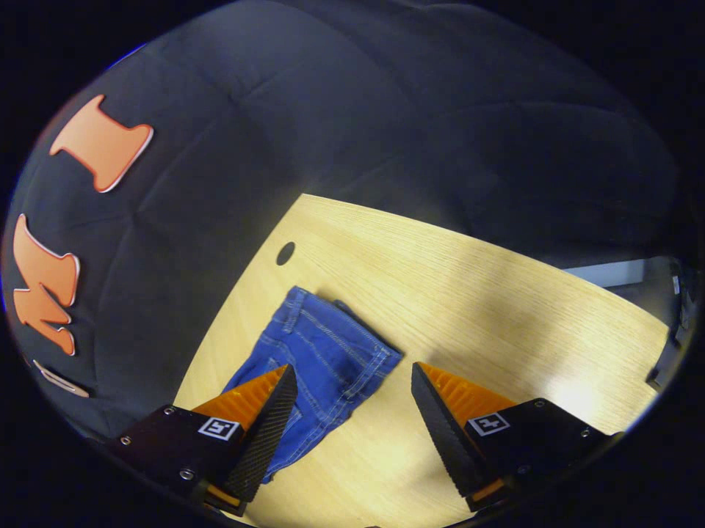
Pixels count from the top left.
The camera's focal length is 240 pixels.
Q: How far away from the viewer does the jeans located at (323,352) sit?
A: around 228 millimeters
Q: For this image, is the table located at (463,293) less than 400 millimeters away from the camera?
A: yep
Q: Does the spot at pixel (261,347) appear closer to the camera than the spot at pixel (200,361) in this picture?
A: yep
